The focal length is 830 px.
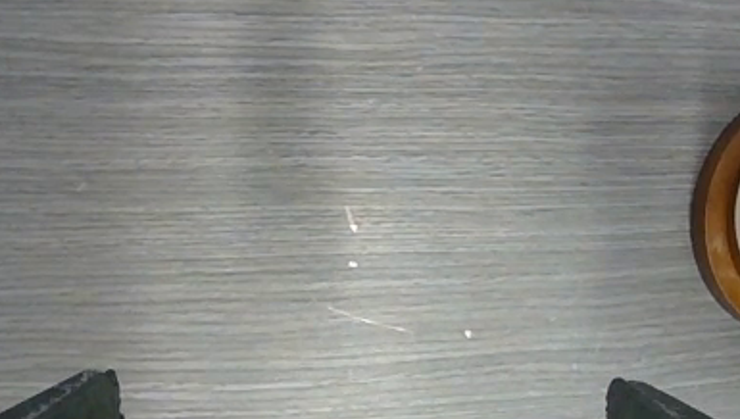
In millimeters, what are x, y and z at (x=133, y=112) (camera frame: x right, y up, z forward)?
(-87, 35, 310)

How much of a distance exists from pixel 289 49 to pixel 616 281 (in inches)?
6.41

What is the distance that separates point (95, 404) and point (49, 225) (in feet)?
0.62

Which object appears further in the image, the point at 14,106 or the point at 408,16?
the point at 408,16

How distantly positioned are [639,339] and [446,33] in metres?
0.15

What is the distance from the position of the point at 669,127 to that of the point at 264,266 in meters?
0.17

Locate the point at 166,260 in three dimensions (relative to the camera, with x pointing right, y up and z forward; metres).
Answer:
(-0.077, -0.020, 0.315)

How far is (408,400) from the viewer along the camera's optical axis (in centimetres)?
33.5

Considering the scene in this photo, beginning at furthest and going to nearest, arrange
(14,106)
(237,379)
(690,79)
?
1. (690,79)
2. (237,379)
3. (14,106)

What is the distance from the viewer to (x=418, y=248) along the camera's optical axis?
33.1 centimetres

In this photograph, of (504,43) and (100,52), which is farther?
(504,43)

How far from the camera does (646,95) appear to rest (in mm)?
341

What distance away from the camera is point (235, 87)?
1.033 feet

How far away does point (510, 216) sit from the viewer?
0.34m

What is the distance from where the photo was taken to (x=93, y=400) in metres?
0.13

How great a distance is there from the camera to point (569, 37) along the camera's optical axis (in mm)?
334

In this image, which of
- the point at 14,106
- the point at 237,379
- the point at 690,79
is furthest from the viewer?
the point at 690,79

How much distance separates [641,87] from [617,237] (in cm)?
6.1

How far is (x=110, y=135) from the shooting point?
12.16 inches

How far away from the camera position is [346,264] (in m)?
0.33

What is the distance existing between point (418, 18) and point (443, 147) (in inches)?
1.95

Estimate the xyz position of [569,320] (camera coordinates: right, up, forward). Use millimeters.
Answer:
(83, -46, 344)
